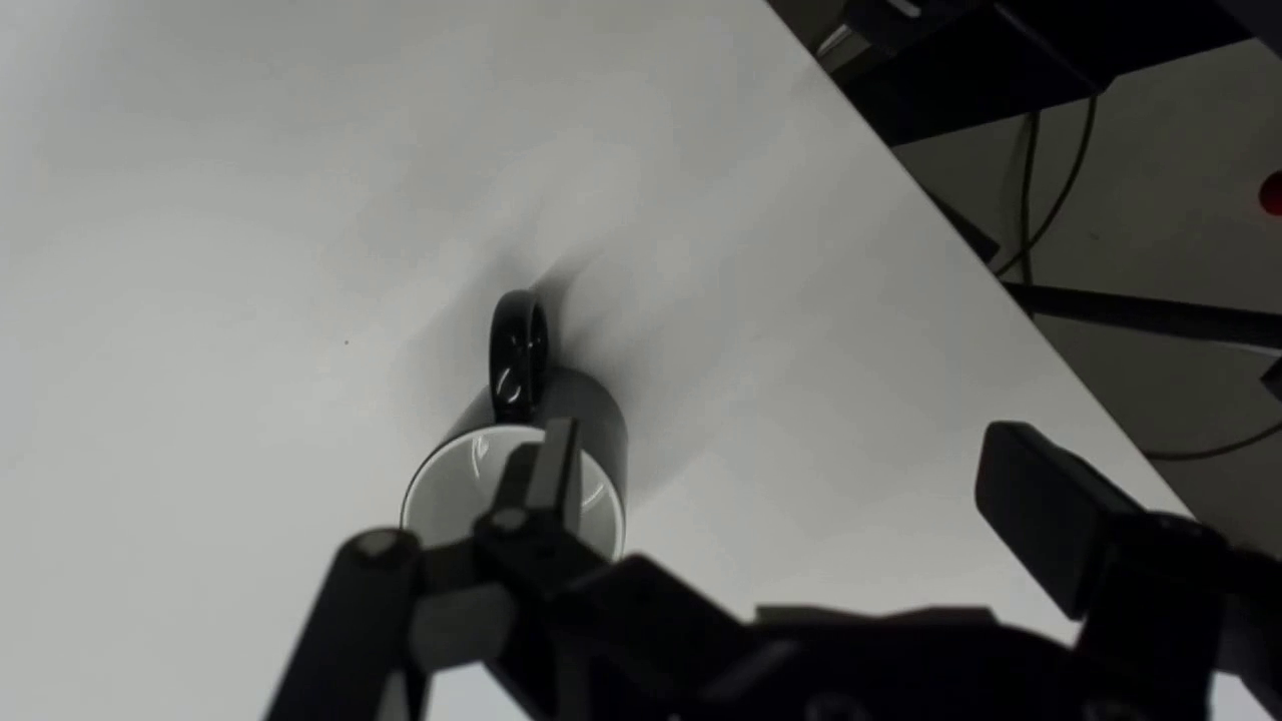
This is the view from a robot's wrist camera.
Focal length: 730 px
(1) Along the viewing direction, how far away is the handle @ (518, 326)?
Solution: I'd estimate 27 cm.
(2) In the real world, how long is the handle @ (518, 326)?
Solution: I'd guess 5 cm.
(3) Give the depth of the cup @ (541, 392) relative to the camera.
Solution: 29 cm, roughly.
